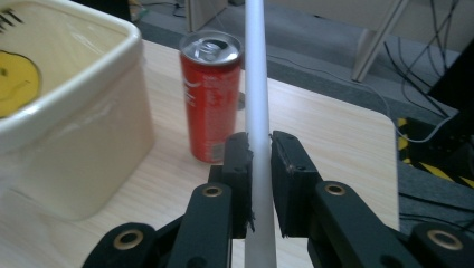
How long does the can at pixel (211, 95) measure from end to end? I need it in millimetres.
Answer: 148 millimetres.
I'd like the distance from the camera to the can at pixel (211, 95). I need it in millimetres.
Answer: 218 millimetres.
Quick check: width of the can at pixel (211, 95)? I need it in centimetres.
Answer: 5.2 centimetres.
